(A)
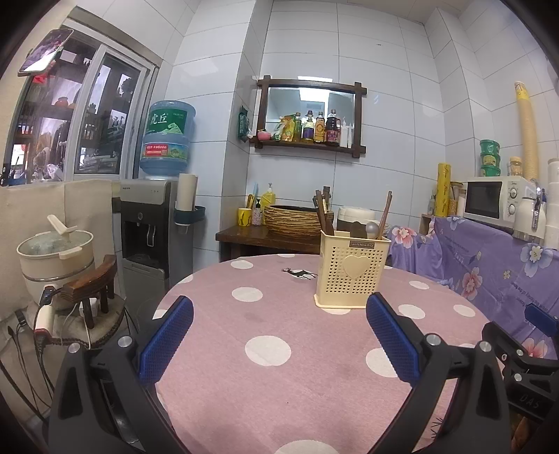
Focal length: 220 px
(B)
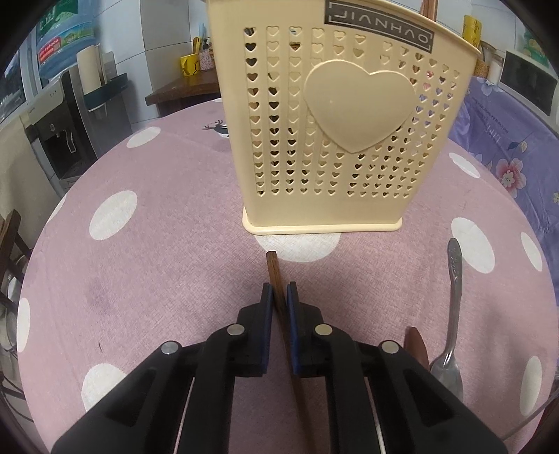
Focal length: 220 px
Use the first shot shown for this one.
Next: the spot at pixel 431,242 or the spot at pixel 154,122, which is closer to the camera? the spot at pixel 154,122
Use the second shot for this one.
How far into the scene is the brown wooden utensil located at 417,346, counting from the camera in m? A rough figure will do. 0.1m
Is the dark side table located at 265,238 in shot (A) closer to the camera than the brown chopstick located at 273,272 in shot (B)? no
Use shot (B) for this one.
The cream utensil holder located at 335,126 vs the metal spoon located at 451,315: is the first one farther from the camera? no
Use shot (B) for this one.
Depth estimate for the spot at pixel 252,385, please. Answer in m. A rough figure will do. 0.1m
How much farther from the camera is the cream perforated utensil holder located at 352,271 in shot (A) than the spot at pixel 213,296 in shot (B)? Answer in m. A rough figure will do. 0.3m
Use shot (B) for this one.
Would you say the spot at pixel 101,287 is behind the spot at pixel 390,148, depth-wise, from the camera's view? yes
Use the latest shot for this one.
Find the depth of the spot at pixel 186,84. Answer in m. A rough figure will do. 0.6m
